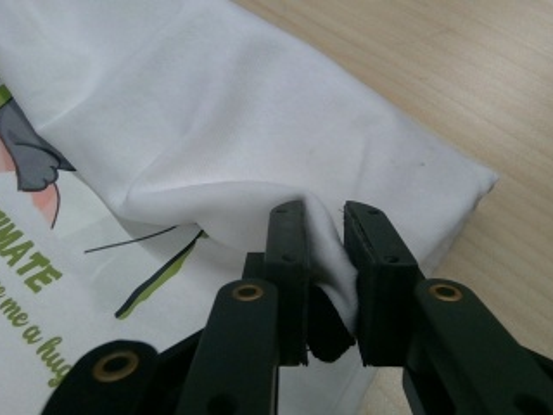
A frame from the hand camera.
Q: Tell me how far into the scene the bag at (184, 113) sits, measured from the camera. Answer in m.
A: Its depth is about 0.171 metres.
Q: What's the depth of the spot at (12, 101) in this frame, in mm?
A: Approximately 197 millimetres.
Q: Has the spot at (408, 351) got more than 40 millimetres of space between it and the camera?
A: Yes
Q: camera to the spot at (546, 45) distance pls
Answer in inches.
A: 8.2 inches from the camera.
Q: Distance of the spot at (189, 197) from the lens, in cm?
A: 13.8 centimetres, roughly.
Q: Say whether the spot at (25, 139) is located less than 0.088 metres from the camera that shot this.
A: No
